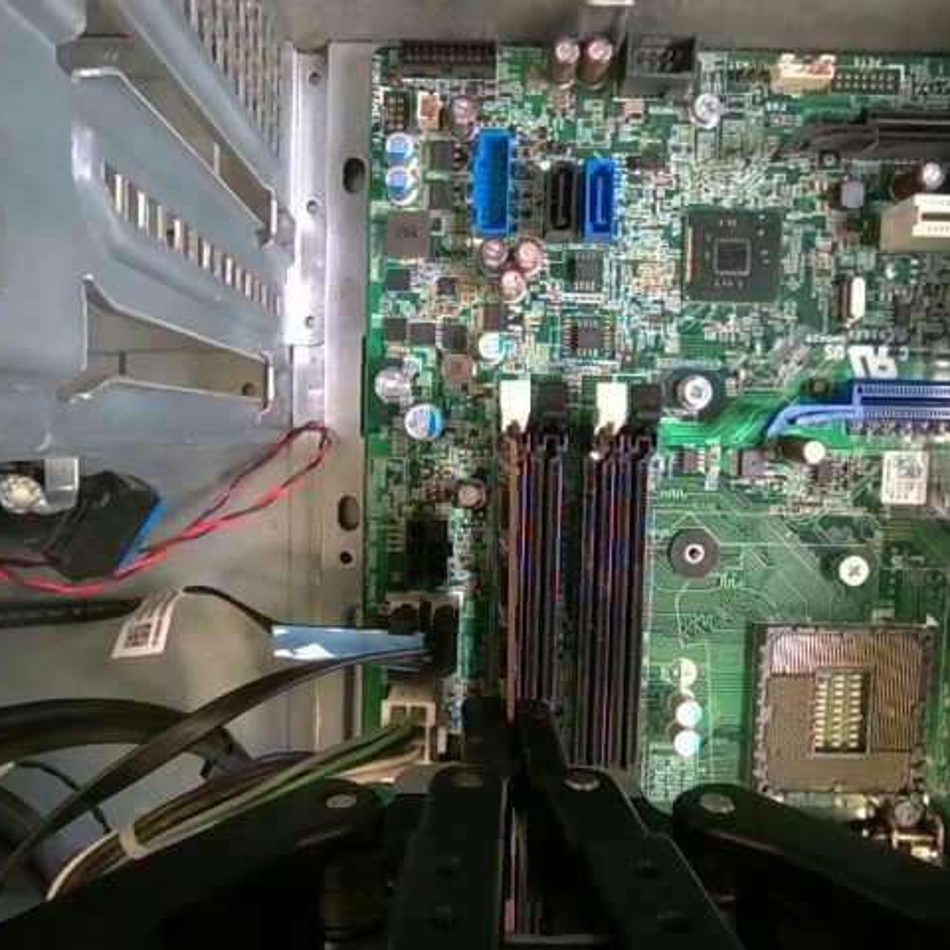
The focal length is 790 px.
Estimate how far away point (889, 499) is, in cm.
18.8
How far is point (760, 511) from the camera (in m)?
0.188
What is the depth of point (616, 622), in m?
0.184
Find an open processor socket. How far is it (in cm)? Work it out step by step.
Pixel: (838, 703)
Endpoints: (753, 711), (923, 711)
Span in the image = 923 − 753 = 170 px
Actual span ≈ 4.2 cm
Depth = focal length × actual span / span in the image = 790 × 4.2 / 170 = 19.5 cm
